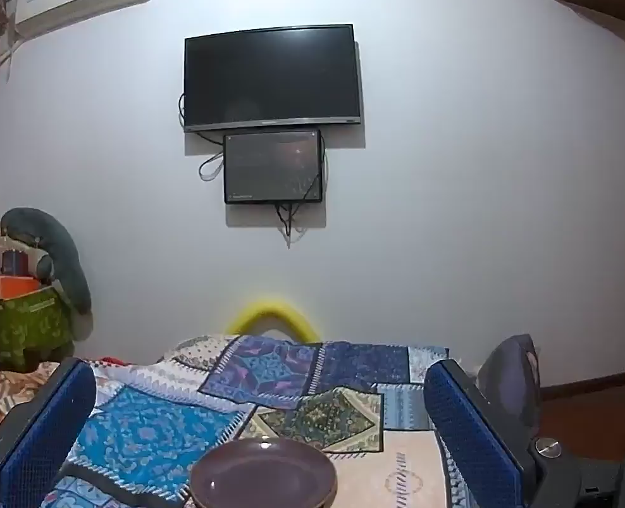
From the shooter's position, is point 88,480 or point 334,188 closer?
point 88,480

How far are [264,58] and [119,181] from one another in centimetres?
85.3

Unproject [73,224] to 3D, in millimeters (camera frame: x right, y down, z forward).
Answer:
(-1153, -148, 1644)

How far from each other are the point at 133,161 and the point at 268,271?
2.593 feet

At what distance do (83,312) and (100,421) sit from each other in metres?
1.330

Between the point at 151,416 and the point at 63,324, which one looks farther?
the point at 63,324

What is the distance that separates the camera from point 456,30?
4.823 feet

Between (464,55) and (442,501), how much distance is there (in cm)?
167.3

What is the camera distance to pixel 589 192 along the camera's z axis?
1.522m

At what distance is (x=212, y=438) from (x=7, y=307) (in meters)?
1.278

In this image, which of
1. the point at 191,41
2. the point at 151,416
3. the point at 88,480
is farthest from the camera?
the point at 191,41

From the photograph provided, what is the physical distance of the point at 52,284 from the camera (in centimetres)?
153.9

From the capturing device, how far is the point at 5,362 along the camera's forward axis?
4.073 feet

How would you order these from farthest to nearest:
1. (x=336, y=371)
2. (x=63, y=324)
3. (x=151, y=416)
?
(x=63, y=324) > (x=336, y=371) > (x=151, y=416)

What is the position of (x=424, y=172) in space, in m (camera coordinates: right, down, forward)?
(0.470, -0.333, 1.556)

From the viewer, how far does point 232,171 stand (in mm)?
1513

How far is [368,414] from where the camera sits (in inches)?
26.32

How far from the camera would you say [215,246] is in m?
1.634

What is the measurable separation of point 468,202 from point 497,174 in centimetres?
19.0

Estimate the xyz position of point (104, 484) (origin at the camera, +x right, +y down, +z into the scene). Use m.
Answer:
(-0.271, 0.317, 0.409)

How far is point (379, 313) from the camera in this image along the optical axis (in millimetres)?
1636

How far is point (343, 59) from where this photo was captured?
1.452 metres
